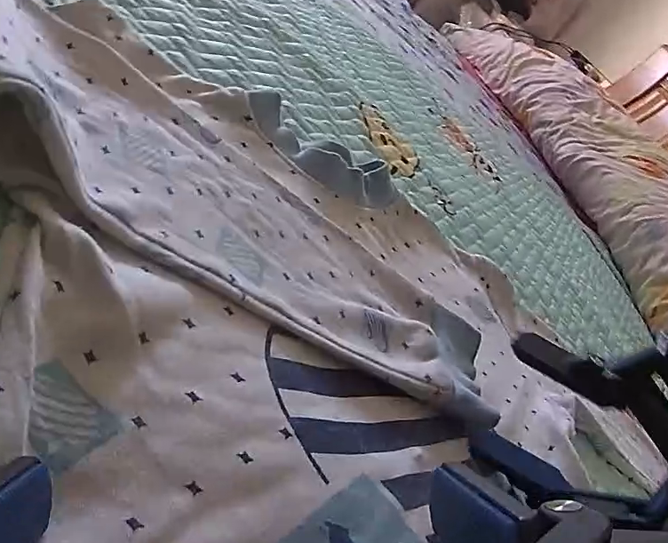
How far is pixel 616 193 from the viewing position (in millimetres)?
1199

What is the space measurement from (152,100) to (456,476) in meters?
0.226

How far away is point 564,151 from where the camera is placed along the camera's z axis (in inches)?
52.63

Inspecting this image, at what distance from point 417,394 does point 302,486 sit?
4.05 inches

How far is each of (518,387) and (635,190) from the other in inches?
37.24

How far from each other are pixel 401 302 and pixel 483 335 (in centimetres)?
9.7

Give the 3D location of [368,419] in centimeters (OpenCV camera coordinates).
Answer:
(1.4, 5.7, 25.2)

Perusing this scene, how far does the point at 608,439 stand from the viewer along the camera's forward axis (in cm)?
45.9

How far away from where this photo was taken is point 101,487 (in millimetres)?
146

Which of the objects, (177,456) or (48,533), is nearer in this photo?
(48,533)

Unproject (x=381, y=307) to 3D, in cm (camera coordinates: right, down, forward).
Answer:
(2.3, 1.8, 32.3)

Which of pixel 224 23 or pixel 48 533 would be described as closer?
pixel 48 533

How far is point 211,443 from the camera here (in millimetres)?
182

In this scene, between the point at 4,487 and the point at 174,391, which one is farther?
the point at 174,391

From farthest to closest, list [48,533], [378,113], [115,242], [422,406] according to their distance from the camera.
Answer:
1. [378,113]
2. [422,406]
3. [115,242]
4. [48,533]

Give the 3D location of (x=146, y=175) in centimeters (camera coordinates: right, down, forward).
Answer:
(-7.1, -3.7, 24.5)

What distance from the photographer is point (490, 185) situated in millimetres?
776

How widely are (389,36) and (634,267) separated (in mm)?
586

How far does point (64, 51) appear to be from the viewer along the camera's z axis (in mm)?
255

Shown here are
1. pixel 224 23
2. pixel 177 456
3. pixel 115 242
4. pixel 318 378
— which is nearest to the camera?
pixel 177 456

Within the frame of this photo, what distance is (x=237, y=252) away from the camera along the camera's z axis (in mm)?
255

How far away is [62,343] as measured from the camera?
6.47 inches

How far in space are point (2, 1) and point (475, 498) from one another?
9.69 inches
